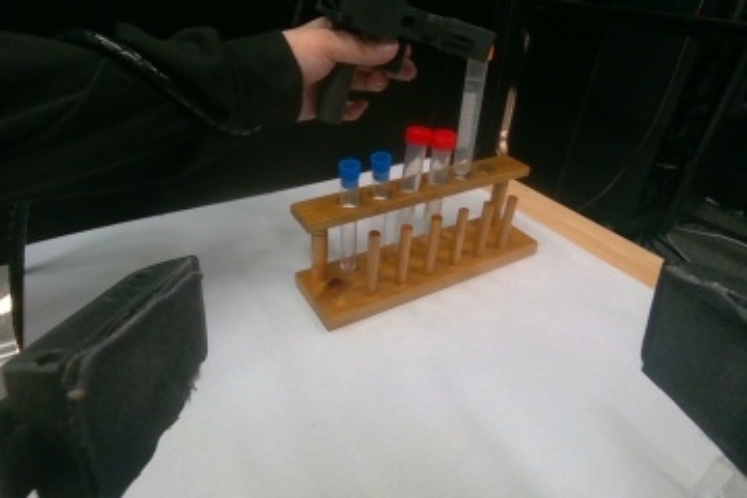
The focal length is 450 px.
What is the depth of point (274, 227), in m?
0.492
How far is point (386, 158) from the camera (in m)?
0.354
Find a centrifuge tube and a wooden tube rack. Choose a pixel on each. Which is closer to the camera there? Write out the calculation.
Centrifuge tube: at (349, 167), depth: about 34.5 cm
Wooden tube rack: at (409, 268), depth: about 41.2 cm
Compare the depths: 34.5 < 41.2
Closer: centrifuge tube
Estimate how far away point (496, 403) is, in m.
0.313
